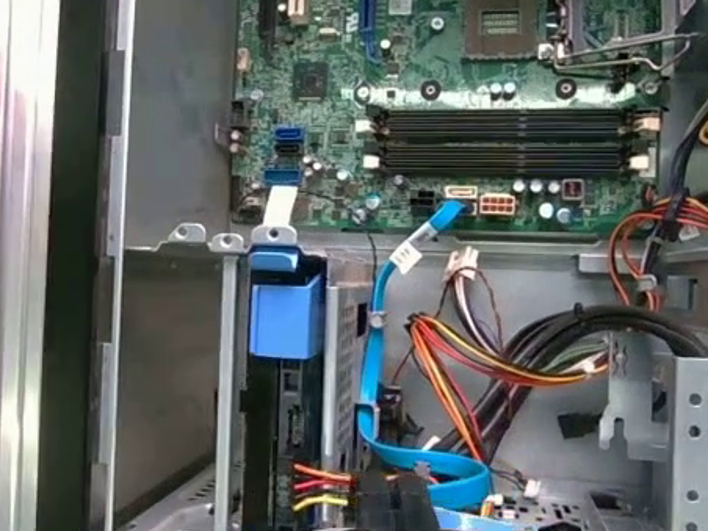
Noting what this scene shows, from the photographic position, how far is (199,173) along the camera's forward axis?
344mm

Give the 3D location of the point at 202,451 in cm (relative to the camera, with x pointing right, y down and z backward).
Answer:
(-8.5, 10.5, -34.9)

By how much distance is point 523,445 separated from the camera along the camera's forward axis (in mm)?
359

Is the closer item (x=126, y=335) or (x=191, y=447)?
(x=126, y=335)

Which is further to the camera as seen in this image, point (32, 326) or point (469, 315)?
point (32, 326)

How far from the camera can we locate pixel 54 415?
0.22 m

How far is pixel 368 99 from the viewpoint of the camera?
0.36m

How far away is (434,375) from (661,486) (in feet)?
0.44

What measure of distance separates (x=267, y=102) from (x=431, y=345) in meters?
0.18

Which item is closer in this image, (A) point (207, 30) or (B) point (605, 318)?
(B) point (605, 318)

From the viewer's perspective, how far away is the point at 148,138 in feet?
0.96

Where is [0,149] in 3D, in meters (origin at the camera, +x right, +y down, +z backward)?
(-0.248, -0.081, -0.431)

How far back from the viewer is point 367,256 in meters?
0.37

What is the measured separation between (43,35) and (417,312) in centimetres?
32.1

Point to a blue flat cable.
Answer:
(370, 375)

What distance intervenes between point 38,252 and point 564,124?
350mm

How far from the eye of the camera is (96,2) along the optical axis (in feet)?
0.73

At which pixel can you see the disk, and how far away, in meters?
(274, 393), 0.229 meters

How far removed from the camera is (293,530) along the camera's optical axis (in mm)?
227
